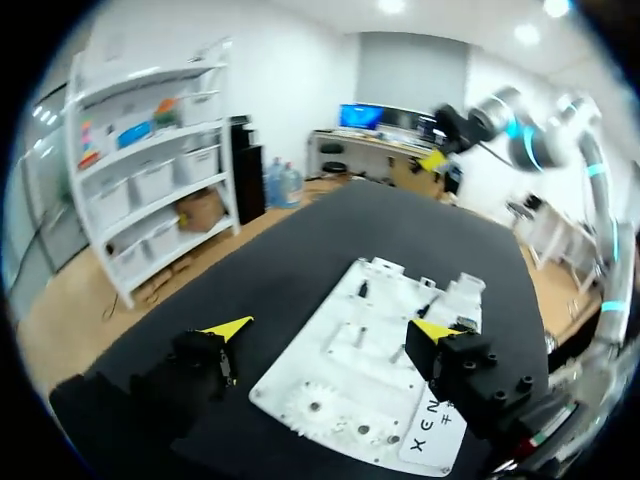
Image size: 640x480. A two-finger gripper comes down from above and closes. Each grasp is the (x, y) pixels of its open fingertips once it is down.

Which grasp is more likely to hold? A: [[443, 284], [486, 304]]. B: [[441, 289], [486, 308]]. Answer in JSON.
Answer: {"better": "A", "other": "slips"}

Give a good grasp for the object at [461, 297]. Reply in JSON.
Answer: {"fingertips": [[448, 282], [482, 302]]}

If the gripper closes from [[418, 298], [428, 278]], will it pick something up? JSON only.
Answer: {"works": true}

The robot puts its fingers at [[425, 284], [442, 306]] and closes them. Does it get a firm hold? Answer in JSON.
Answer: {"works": false, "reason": "finger_hits_object"}

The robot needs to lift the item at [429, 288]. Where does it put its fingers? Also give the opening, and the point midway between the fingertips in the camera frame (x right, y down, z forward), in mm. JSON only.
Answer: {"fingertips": [[412, 283], [436, 294]], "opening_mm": 48, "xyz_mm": [164, 76, 334]}

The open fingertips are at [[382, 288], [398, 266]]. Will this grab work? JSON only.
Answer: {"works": true}

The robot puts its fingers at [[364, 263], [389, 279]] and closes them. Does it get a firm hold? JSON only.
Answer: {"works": false, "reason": "finger_hits_object"}

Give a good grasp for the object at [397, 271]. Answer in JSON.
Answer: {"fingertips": [[360, 271], [405, 274]]}

